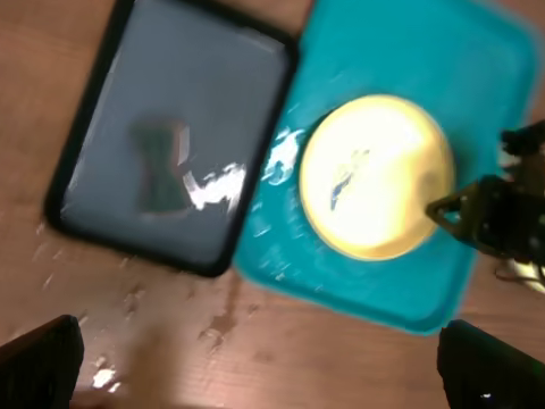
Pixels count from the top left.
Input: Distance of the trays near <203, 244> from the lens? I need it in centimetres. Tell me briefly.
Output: Its depth is about 40.0 cm.
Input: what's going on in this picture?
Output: a black-rimmed tray and a teal tray with a round pale yellow item on it sit side by side on a wet brown surface, with a dark robotic-looking device at the right edge.
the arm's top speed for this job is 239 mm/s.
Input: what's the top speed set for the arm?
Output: the arm's top speed is set to 239 mm/s.
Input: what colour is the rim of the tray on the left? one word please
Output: black
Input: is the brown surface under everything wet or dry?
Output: wet, with droplets on it
